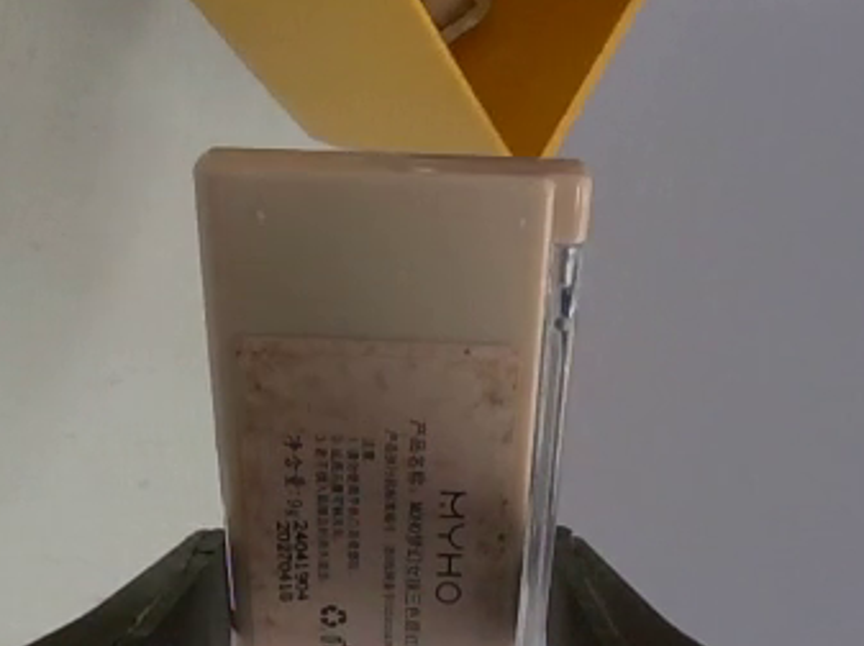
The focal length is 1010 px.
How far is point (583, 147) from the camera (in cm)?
55.1
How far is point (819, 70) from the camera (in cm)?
48.1
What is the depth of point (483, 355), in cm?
12.0
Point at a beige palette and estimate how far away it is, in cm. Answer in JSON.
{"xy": [380, 552], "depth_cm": 13.1}
